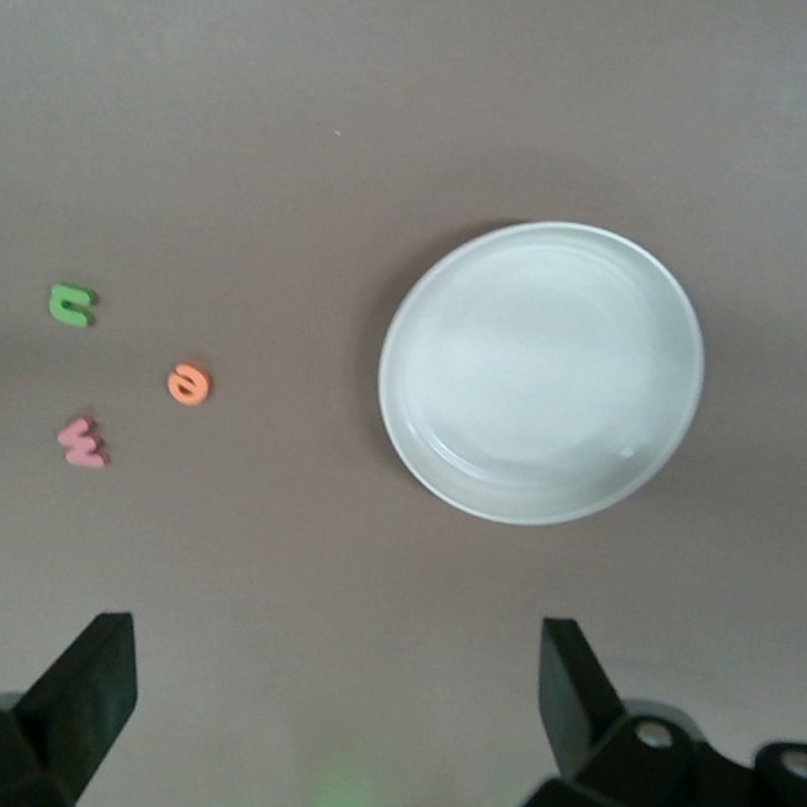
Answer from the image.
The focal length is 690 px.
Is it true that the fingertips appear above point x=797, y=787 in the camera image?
Yes.

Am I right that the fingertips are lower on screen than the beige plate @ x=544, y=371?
Yes.

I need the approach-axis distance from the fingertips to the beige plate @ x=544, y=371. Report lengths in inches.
11.2 inches or so.

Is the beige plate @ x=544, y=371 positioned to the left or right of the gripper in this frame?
The answer is right.

